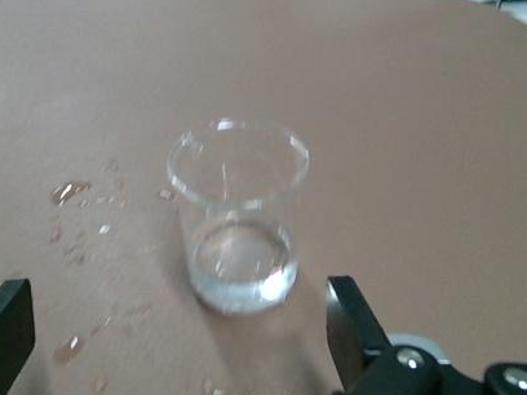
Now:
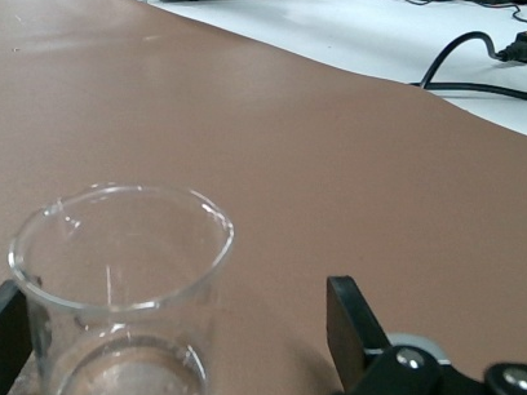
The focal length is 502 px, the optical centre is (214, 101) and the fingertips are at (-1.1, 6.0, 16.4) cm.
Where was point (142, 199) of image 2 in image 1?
[246, 132]
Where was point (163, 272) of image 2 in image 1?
[258, 176]
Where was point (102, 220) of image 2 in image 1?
[219, 146]
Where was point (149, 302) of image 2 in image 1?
[253, 201]
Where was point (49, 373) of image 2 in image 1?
[189, 240]
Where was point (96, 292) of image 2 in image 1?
[216, 190]
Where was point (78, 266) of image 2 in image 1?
[205, 175]
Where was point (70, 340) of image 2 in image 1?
[201, 219]
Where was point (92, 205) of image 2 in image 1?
[212, 137]
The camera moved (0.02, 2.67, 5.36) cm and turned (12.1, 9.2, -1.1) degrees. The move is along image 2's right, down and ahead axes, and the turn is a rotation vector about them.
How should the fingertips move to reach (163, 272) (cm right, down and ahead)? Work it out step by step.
In image 1: (258, 176)
Lens distortion: small
Corrected for the turn = (258, 176) rotated by (-12.1, -9.2, 1.1) degrees = (175, 290)
Shift in y = 290 - 272 = 18 px
Pixels from centre = 290 - 101 = 189 px
Depth = (focal length × move down - pixels from centre × move ahead) / shift = (502 × 2.67 - 189 × 5.36) / 18 = (1340.34 - 1013.04) / 18 = 327.3 / 18 = 18.2 cm
Right of the camera = (x - centre x) × depth / focal length = (163 - 214) × 18.2 / 502 = -1.8 cm
Down from the camera = (y - centre y) × depth / focal length = (272 - 101) × 18.2 / 502 = 6.2 cm
From the fingertips = (right, down, depth) - fingertips = (-1.8, 6.2, 18.2) - (-1.1, 6.0, 16.4) = (-0.7, 0.2, 1.8) cm
Is that point where the fingertips would close? no
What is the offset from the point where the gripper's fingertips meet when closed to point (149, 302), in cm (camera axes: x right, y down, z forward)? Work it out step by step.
In image 1: (253, 201)
Lens distortion: small, but the shift is too small to rely on once the turn is undone
Depth ≈ 16.6 cm
Right of the camera = (x - centre x) × depth / focal length = (149 - 214) × 16.6 / 502 = -2.1 cm
Down from the camera = (y - centre y) × depth / focal length = (302 - 101) × 16.6 / 502 = 6.6 cm
From the fingertips = (right, down, depth) - fingertips = (-2.1, 6.6, 16.6) - (-1.1, 6.0, 16.4) = (-1.0, 0.6, 0.2) cm
Is that point where the fingertips would close? yes
